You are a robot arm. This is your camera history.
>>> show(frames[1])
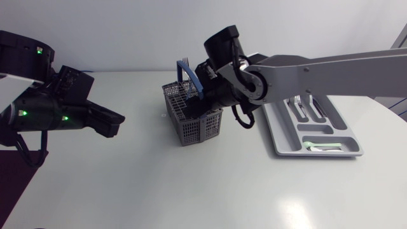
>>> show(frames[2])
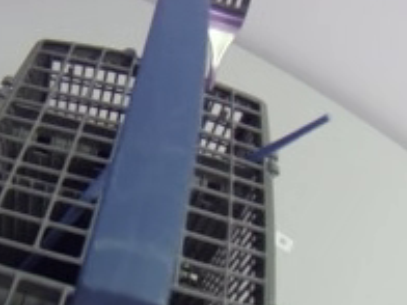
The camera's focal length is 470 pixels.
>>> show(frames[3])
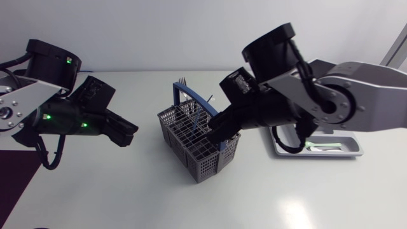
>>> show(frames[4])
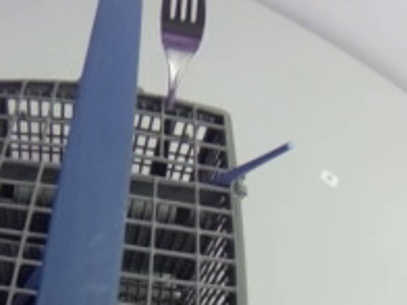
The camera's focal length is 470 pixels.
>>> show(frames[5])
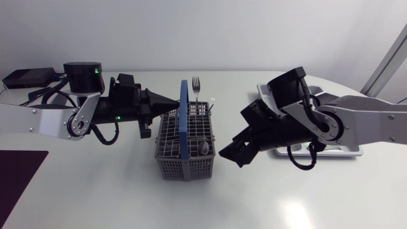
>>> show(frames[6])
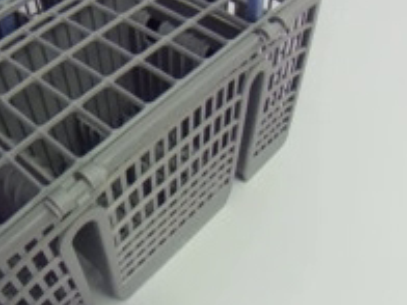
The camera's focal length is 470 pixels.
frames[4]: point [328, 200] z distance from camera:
439 mm
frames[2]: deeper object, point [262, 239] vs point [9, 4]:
point [9, 4]
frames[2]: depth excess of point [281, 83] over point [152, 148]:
468 mm
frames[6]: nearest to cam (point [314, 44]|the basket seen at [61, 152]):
the basket seen at [61, 152]
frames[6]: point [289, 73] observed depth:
235 mm
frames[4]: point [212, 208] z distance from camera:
242 mm
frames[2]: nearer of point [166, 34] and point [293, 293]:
point [166, 34]
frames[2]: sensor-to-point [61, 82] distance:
270 mm
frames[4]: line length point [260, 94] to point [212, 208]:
305 mm
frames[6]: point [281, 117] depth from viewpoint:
263 mm
